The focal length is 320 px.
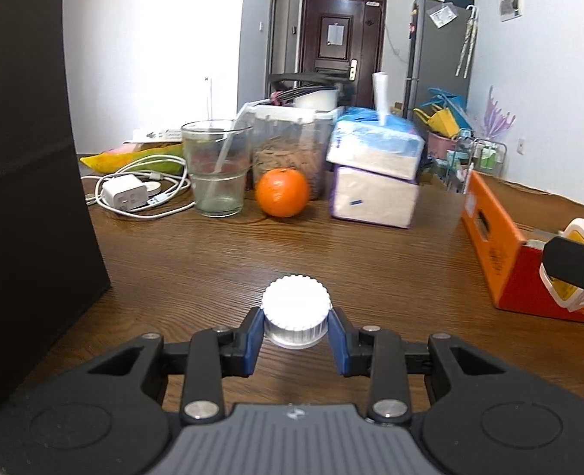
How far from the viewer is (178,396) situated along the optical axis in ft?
0.56

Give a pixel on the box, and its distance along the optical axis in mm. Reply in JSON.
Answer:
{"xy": [510, 268], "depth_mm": 237}

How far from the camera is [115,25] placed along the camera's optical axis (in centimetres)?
226.8

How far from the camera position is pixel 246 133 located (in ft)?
1.16

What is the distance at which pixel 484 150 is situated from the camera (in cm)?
166.2

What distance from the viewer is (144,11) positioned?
2172 mm

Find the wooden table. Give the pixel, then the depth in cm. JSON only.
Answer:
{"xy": [342, 251], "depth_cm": 33.9}

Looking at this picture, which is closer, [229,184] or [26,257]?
[26,257]

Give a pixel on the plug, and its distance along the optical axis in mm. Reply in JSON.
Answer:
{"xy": [566, 292], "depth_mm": 118}

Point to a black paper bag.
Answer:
(19,186)

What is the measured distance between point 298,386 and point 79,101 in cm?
379.2

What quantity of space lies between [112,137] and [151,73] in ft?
2.79

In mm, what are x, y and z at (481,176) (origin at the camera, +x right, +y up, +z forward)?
(278, 89, 409)

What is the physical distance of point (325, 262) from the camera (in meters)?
0.32

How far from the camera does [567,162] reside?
1044 mm

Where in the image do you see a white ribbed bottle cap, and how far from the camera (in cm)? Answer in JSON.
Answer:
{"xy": [296, 310], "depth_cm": 14.7}

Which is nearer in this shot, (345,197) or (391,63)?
(345,197)

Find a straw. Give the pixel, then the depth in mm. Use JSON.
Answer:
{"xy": [225, 147], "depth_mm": 345}

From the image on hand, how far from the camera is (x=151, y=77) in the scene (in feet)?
8.17

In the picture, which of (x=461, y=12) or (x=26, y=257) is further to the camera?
(x=461, y=12)

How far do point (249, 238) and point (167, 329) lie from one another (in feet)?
0.49

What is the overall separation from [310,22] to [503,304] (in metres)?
4.82

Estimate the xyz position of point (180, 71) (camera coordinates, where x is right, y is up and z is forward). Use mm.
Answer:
(-976, 1440, 2426)
